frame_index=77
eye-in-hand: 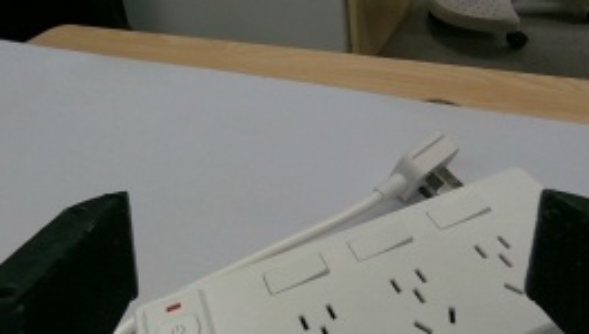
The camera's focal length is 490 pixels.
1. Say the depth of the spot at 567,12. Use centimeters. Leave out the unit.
178.0
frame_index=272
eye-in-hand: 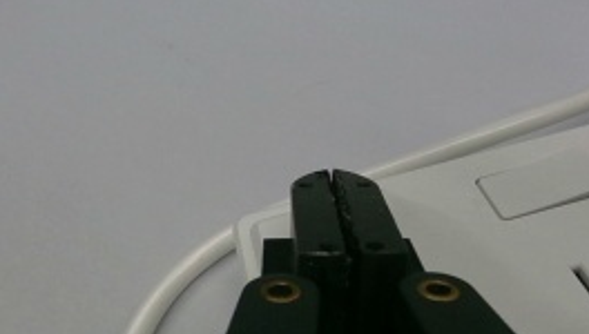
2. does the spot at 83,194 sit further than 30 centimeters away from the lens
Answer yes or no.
no
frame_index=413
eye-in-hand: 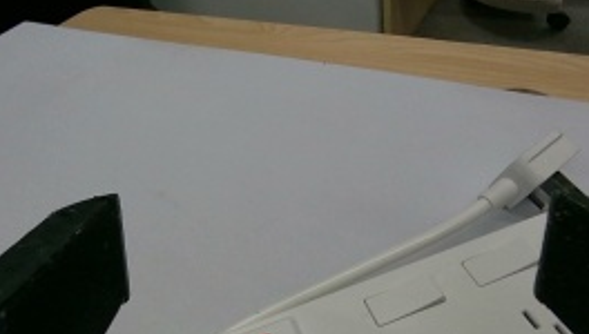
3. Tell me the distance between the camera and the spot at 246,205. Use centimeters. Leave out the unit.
28.0
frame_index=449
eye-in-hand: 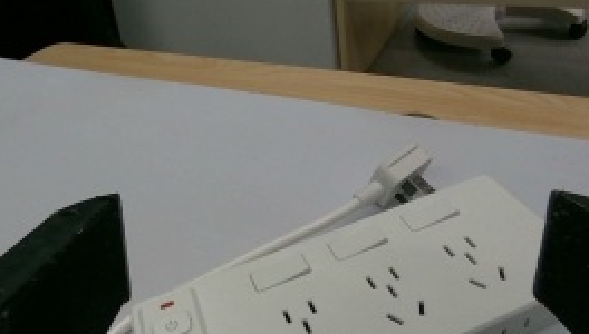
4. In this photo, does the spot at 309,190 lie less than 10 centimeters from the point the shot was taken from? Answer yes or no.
no
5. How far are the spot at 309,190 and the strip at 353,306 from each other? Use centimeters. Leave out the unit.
12.1
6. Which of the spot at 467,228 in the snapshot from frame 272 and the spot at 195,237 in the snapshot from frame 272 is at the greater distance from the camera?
spot at 195,237 in the snapshot from frame 272
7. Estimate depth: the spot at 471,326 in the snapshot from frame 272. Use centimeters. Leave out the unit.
6.2
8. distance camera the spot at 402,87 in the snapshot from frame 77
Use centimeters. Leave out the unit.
42.6
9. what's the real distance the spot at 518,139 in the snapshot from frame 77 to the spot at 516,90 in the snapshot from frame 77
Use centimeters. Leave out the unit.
9.7
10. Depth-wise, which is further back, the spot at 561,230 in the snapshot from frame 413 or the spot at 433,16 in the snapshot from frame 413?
spot at 433,16 in the snapshot from frame 413
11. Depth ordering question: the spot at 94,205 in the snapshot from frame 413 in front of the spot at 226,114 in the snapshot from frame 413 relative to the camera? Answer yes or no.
yes
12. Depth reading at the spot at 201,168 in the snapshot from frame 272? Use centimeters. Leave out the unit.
17.1
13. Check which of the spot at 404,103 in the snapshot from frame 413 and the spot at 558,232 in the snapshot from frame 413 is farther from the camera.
spot at 404,103 in the snapshot from frame 413
